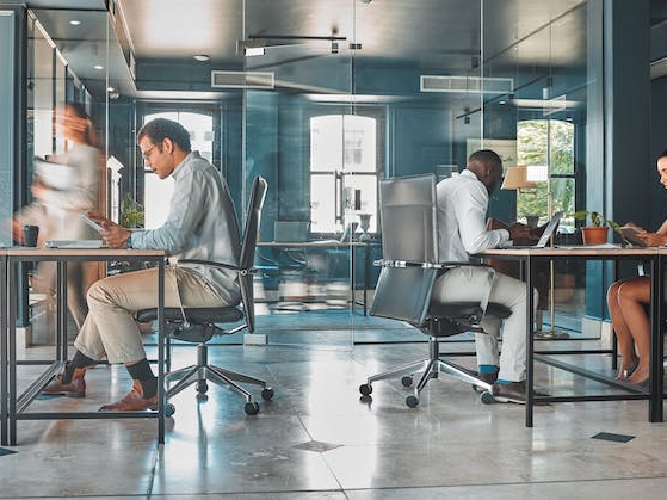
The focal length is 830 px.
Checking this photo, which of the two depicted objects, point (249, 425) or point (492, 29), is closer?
point (249, 425)

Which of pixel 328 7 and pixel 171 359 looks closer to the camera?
pixel 171 359

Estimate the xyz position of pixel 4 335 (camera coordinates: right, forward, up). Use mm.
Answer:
(-1254, 3133, -327)

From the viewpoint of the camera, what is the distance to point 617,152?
6.46 meters

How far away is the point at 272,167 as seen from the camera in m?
6.75

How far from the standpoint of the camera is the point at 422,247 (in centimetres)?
393

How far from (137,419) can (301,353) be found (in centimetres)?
240

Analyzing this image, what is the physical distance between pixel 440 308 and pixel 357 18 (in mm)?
4410

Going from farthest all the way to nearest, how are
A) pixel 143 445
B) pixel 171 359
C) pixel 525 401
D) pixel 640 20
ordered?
pixel 640 20, pixel 171 359, pixel 525 401, pixel 143 445

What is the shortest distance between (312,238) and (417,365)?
2705 millimetres

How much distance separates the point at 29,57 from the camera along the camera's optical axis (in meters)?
6.07

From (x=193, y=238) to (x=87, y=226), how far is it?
5.09 ft

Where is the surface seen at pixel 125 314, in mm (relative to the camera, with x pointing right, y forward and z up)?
(-889, 3541, -276)

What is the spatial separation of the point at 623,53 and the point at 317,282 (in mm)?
2961

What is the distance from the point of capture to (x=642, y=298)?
4.48m

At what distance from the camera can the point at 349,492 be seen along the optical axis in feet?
8.47

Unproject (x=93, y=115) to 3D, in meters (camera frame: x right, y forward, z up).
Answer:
(-1.95, 6.71, 1.10)

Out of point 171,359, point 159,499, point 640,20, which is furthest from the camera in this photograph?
point 640,20

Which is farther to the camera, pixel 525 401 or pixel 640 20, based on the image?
pixel 640 20

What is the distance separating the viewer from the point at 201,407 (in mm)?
3876

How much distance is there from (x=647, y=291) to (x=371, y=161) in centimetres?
287

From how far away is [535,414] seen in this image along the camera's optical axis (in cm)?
379

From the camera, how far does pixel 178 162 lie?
12.2ft
